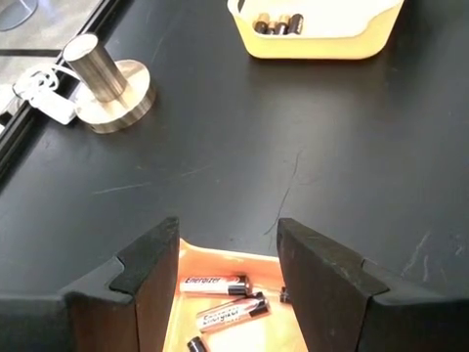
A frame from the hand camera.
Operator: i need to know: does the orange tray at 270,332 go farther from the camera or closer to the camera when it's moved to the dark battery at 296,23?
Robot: Farther
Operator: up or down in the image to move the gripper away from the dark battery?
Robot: Down
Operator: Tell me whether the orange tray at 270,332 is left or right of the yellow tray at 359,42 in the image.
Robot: Left
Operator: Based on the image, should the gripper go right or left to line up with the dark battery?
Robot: Right
